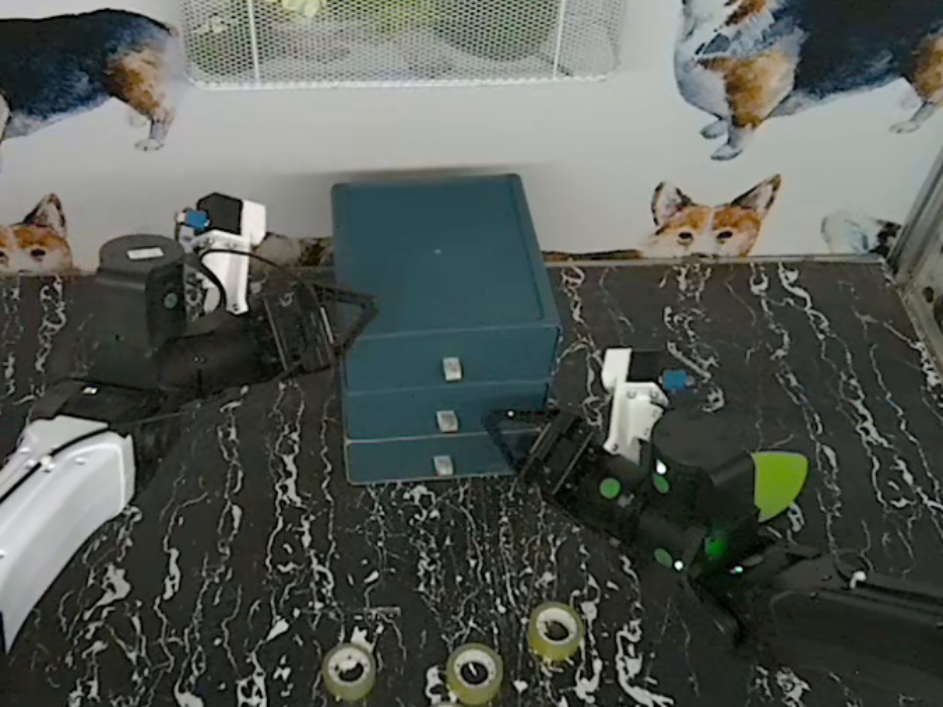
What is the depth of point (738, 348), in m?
1.169
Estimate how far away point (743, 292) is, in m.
1.226
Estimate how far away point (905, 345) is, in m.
1.175
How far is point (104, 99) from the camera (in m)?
1.092
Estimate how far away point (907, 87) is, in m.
1.109
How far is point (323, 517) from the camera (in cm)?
102.8
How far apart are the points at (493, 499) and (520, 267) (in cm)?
24.4
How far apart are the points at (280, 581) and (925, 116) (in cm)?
84.8
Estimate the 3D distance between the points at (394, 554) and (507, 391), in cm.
19.3
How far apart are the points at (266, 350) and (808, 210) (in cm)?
76.9
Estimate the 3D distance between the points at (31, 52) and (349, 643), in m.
0.659
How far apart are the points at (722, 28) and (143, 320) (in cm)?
69.4
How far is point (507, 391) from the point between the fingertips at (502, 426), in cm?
8.5
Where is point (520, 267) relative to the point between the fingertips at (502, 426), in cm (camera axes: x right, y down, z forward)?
2.4, -13.9, 6.3
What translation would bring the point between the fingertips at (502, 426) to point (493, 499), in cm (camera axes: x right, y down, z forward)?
1.1, 8.3, 16.3
